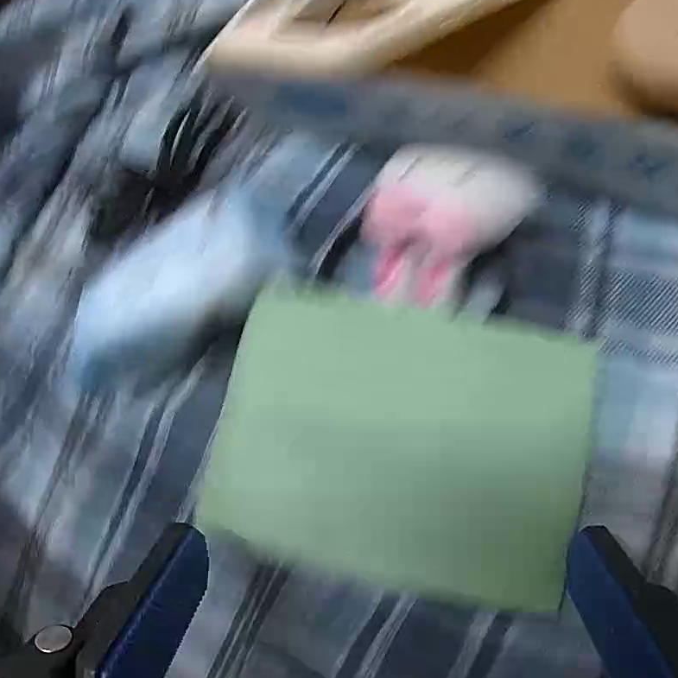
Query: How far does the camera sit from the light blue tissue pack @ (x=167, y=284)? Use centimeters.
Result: 14 cm.
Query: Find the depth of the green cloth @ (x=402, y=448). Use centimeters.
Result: 12 cm.
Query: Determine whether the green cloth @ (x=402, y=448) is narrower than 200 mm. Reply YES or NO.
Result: YES.
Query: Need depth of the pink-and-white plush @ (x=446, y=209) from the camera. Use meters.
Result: 0.13 m.
